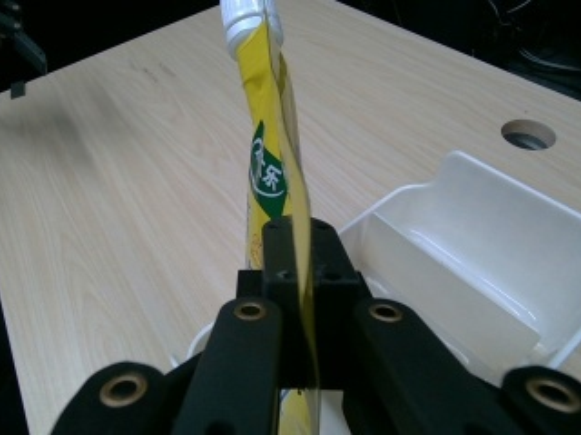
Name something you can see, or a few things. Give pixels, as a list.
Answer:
- pouch (276, 171)

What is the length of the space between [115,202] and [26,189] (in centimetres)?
12.2

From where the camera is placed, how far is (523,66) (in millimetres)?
1594

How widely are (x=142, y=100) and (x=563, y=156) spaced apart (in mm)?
489

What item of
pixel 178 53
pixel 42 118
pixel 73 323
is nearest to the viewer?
pixel 73 323

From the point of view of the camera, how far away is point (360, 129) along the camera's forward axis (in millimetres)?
447

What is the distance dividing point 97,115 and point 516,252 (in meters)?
0.500

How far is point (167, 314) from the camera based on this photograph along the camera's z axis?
1.038ft

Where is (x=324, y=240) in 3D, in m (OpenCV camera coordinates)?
(0.008, 0.006, 0.099)

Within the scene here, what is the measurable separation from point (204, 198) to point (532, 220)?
0.276m

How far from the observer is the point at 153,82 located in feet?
1.803

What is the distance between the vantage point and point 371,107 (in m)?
0.471

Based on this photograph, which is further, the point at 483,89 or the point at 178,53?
the point at 178,53

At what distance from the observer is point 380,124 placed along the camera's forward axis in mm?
451

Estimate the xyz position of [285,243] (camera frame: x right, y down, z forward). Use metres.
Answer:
(-0.001, 0.006, 0.095)

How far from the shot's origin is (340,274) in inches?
3.25

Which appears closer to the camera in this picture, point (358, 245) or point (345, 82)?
point (358, 245)

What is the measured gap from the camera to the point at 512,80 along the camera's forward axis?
0.485 m
